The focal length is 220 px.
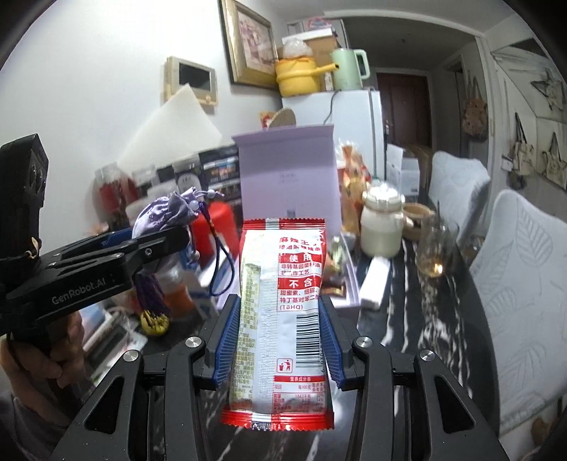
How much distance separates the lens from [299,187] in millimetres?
473

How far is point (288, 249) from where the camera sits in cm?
13.8

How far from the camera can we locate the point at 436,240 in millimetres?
337

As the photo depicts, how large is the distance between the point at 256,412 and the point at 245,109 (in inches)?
39.93

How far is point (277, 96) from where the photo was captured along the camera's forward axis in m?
1.092

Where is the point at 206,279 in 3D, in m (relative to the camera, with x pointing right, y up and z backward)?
(-0.118, -0.061, -0.338)

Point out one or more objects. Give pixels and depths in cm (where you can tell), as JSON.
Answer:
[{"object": "white block", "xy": [373, 283], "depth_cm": 36.7}, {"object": "cream jar", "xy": [383, 223], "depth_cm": 40.2}, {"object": "fridge", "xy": [354, 120], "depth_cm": 90.4}, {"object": "glass", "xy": [434, 248]}, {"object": "pouch", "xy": [163, 216], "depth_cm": 14.2}, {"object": "open lilac box", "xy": [287, 177], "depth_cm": 47.4}]

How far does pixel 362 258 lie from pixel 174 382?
0.473 metres

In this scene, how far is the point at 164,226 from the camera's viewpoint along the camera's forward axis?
14.3 cm

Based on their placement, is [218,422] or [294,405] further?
[218,422]

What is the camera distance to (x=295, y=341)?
4.13 inches

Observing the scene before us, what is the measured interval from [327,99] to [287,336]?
111.4 centimetres

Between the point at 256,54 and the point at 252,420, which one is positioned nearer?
the point at 252,420

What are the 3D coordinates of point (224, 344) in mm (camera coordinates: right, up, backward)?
(-22, -42, -81)

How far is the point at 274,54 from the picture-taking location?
2.996 feet

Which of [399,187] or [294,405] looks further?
[399,187]

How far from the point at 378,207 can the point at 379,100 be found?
789 millimetres

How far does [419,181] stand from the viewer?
72.5 cm
